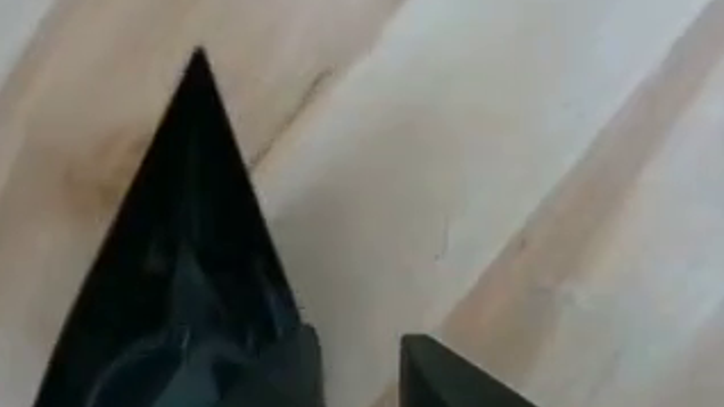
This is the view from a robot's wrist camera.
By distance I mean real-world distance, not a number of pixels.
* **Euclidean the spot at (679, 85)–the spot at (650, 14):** 1.7 centimeters
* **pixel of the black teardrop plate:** (165, 251)
